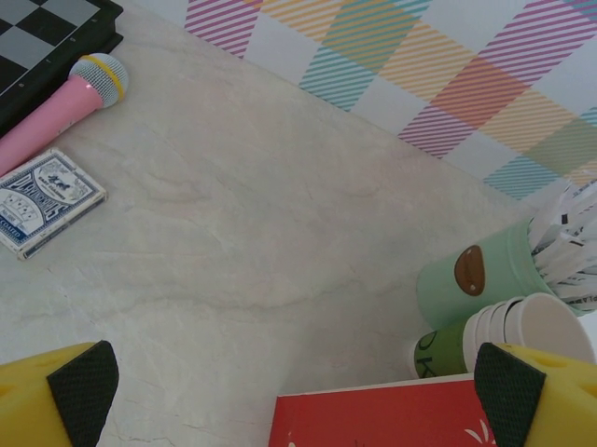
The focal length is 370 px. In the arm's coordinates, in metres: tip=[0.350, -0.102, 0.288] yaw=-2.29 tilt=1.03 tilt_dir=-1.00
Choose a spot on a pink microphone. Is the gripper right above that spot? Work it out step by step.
Pink microphone: at (96, 84)
Where the gripper would land: (162, 409)
Gap right in the image ≈ -0.118 m
Gap up in the image ≈ 0.288 m
Image right, in the arm's axes = (cos(yaw), sin(yaw)) = (cos(-2.29), sin(-2.29)) = (-0.659, -0.752)
Image up, in the arm's axes = (-sin(yaw), cos(yaw)) = (0.752, -0.659)
Move = gap right · image right + gap up · image up = -0.118 · (-0.659, -0.752) + 0.288 · (0.752, -0.659) = (0.294, -0.101) m
Target = tip + move = (0.350, -0.102) + (0.294, -0.101) = (0.644, -0.203) m
Distance to move = √(0.294² + (-0.101)²) = 0.311 m
Lined up (within 0.02 m)? 0.311 ≥ 0.02, so no
